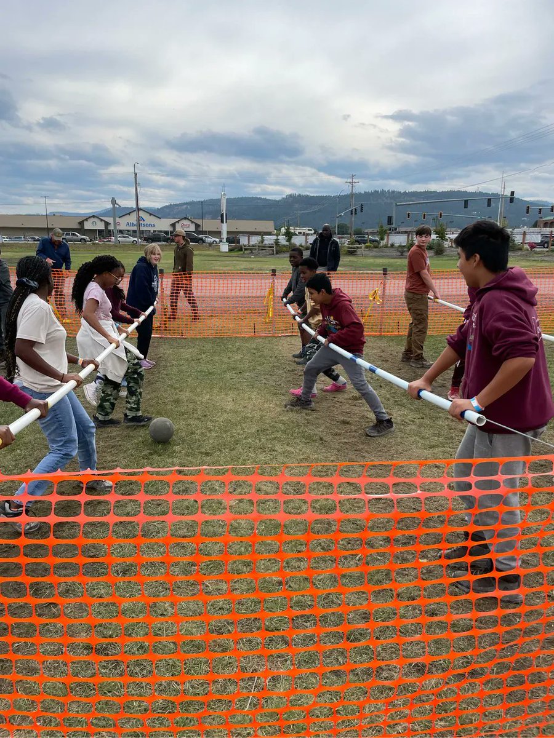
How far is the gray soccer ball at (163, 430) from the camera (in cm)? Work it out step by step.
Edges: (161, 417), (161, 443)
True size ≈ 28.7 cm
Size in the image = 443 - 417 = 26 px
Focal length ≈ 480 px
Distance = focal length · true size / size in the image = 480 · 28.7 / 26 = 529.8 cm
